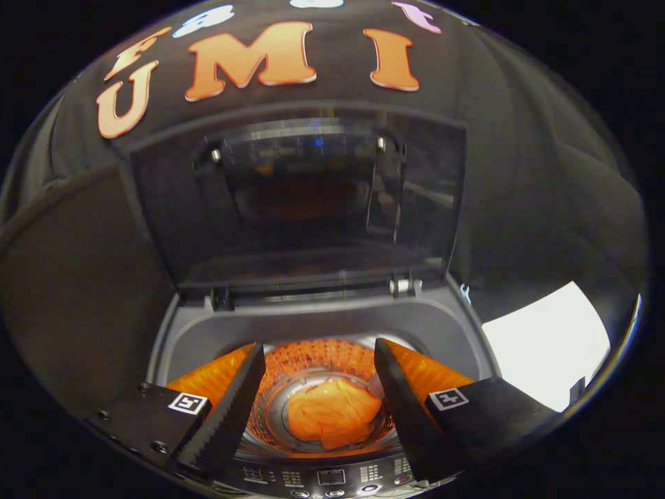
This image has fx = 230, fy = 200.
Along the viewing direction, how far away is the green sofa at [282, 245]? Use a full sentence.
I don't see any green sofa in this image.

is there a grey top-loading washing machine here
Yes

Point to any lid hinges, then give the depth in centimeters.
[403, 284], 28.6 cm

